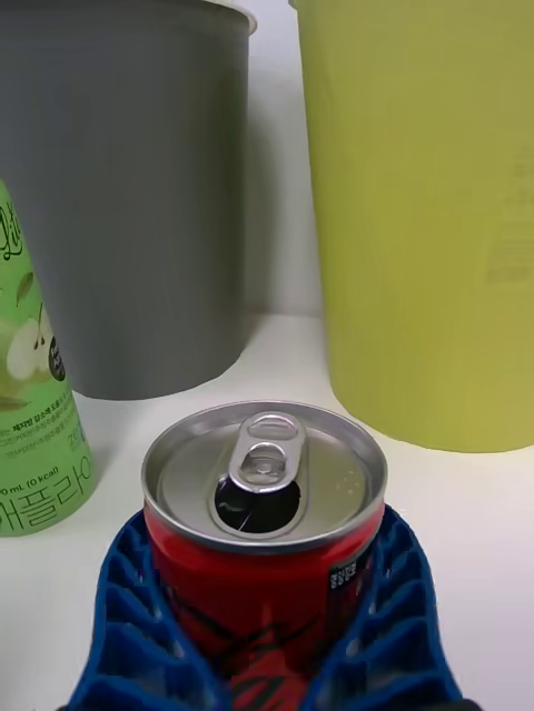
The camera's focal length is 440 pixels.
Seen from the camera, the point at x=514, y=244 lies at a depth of 190 mm.
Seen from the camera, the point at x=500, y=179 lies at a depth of 178 mm.
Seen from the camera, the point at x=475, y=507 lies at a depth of 217 mm.
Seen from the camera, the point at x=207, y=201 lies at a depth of 278 mm.
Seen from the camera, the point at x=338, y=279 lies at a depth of 247 mm.
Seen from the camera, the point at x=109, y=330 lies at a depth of 289 mm.
